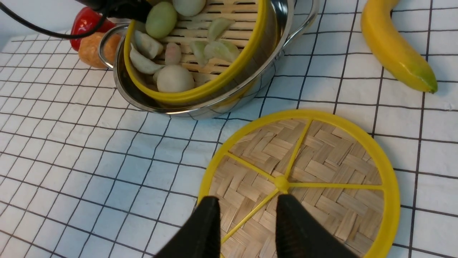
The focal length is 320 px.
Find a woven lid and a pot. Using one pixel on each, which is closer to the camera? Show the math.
Woven lid: pixel (337, 176), depth ~ 34.3 cm
Pot: pixel (233, 99), depth ~ 41.1 cm
Depths: 34.3 < 41.1
Closer: woven lid
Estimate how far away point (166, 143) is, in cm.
48.3
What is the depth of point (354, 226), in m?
0.32
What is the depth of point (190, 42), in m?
0.47
